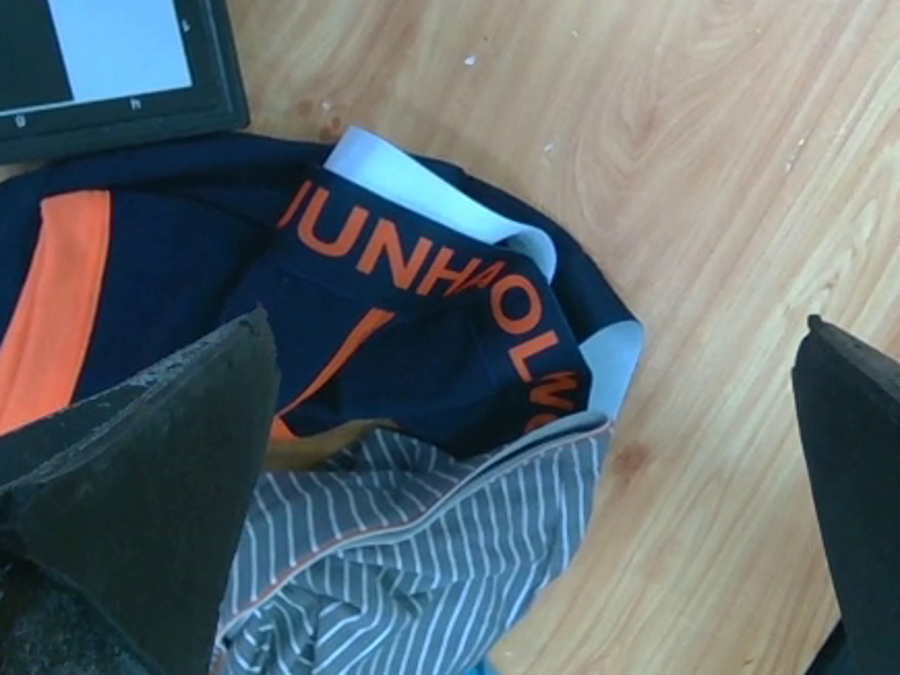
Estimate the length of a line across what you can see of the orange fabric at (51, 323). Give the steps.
Actual size ≈ 2.3 cm
Edge pixels: (17, 310), (88, 337)
Size in pixels = √((88 - 17)² + (337 - 310)²) = 76 px
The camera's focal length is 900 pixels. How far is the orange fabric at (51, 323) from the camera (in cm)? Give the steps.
Depth = focal length × actual size / size in pixels = 900 × 2.3 / 76 = 27.2 cm
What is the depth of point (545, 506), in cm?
31.9
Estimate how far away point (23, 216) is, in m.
0.273
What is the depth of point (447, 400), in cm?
29.2
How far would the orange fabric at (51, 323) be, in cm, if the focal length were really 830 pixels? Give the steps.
Depth = focal length × actual size / size in pixels = 830 × 2.3 / 76 = 25.1 cm
